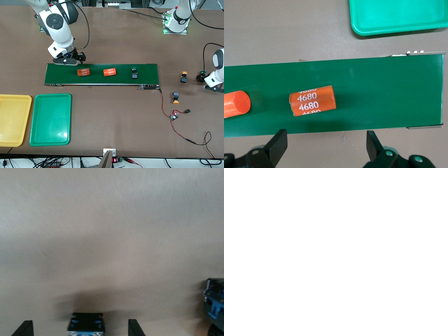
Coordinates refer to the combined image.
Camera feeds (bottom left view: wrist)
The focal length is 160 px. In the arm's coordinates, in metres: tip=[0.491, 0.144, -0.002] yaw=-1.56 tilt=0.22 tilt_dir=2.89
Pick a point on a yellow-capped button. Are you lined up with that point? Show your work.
Yellow-capped button: pixel (215, 327)
Going straight down, the gripper lands at: (81, 323)
Error right in the picture: about 0.128 m
Error up in the picture: about 0.002 m
Picture right, in the arm's axes = (cos(yaw), sin(yaw)) = (cos(-1.56), sin(-1.56)) = (0.011, -1.000)
Picture up, in the arm's axes = (-sin(yaw), cos(yaw)) = (1.000, 0.011)
Move = error right * picture right + error up * picture up = 0.128 * (0.011, -1.000) + 0.002 * (1.000, 0.011) = (0.003, -0.128) m
New position = tip + move = (0.491, 0.144) + (0.003, -0.128) = (0.494, 0.016) m
Length of the move = sqrt(0.003^2 + (-0.128)^2) = 0.128 m
Lined up (within 0.02 m)? 0.128 >= 0.02, so no
